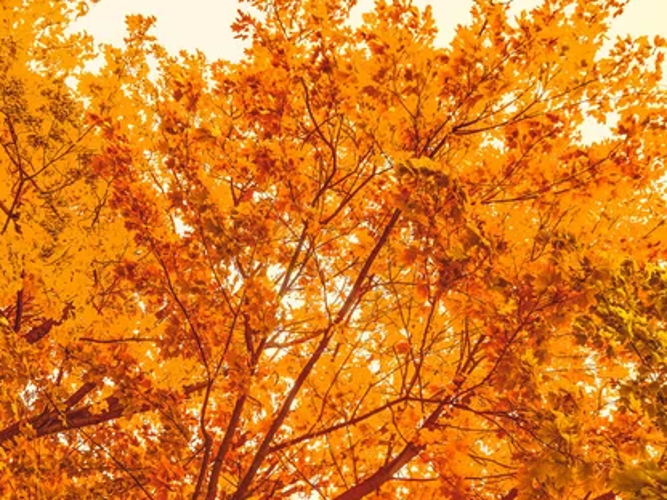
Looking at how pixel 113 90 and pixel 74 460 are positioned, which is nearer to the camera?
pixel 74 460

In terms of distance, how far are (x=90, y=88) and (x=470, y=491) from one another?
435 cm

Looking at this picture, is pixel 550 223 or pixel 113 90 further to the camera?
pixel 113 90

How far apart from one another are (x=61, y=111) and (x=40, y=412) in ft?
9.86

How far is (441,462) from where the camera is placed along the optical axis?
3.66 m

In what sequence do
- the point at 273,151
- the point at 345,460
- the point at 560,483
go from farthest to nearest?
the point at 345,460 > the point at 273,151 > the point at 560,483

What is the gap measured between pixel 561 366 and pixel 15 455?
3838 mm

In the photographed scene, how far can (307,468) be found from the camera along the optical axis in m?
4.47

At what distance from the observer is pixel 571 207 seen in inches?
154

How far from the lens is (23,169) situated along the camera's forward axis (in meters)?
4.76

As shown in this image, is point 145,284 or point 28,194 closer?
point 145,284

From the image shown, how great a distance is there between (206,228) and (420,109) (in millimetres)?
1365

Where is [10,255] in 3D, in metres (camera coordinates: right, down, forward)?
(-2.49, 0.04, 4.65)

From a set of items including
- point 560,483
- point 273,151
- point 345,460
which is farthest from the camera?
point 345,460

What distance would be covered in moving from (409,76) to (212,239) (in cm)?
138

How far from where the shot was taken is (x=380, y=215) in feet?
12.8

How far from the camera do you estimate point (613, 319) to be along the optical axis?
335 cm

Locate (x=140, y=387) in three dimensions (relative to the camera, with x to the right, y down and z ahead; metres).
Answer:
(-1.09, 0.77, 3.42)

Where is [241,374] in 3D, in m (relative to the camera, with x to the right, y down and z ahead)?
(-0.50, 0.67, 3.32)

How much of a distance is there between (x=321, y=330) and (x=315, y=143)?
45.5 inches

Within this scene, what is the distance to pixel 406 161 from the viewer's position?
2.95 meters

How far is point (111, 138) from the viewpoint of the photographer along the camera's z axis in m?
3.34

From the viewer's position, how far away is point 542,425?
3106 millimetres
